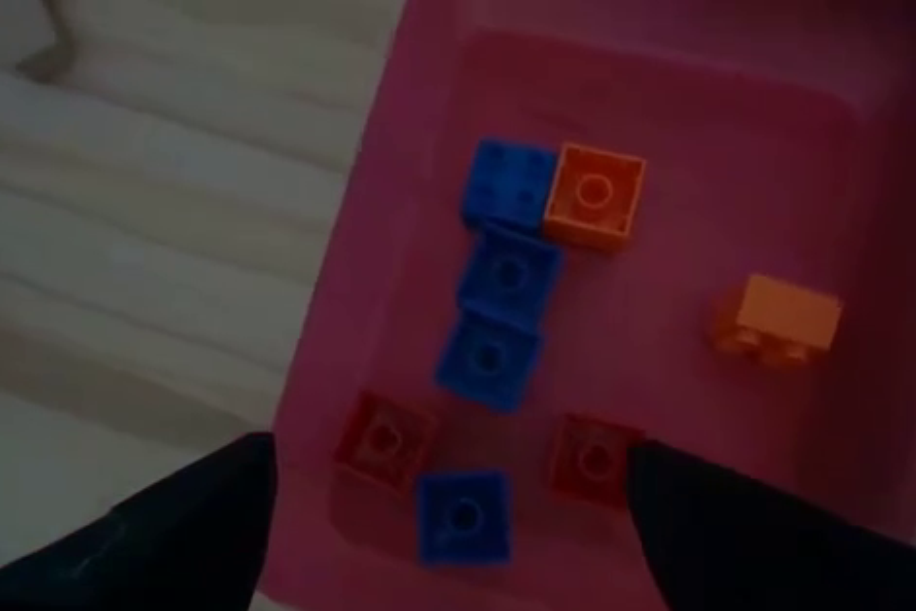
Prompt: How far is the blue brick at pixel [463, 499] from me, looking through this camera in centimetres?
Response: 23.3 cm

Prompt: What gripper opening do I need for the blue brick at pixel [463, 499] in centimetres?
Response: 3.3 cm

